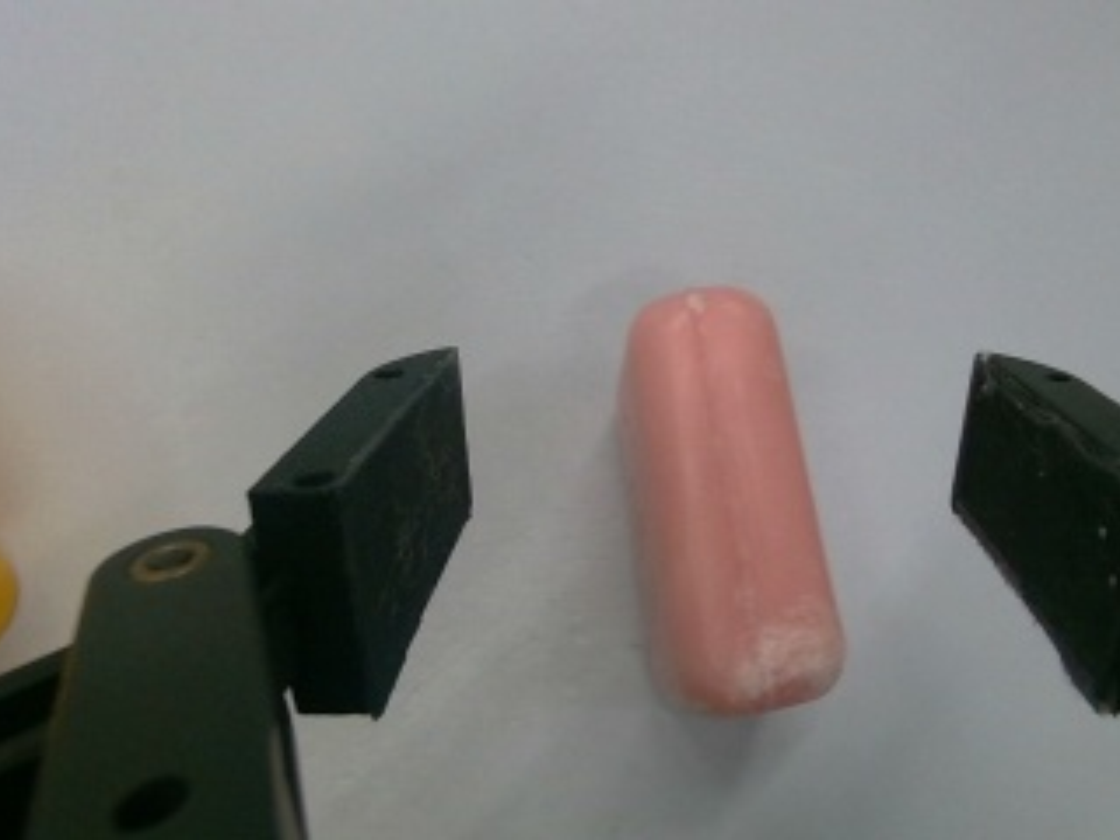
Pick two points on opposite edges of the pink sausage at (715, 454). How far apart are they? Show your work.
Real size ≈ 7.5 cm
Edges: (689, 293), (758, 710)
Size in pixels = √((758 - 689)² + (710 - 293)²) = 423 px
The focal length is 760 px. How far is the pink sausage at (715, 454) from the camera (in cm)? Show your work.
Distance from the camera = focal length · real size / size in pixels = 760 · 7.5 / 423 = 13.5 cm
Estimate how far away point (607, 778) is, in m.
0.162
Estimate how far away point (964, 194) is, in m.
0.228
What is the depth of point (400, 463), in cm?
8.6
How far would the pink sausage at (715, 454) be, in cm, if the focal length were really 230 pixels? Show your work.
Distance from the camera = focal length · real size / size in pixels = 230 · 7.5 / 423 = 4.1 cm
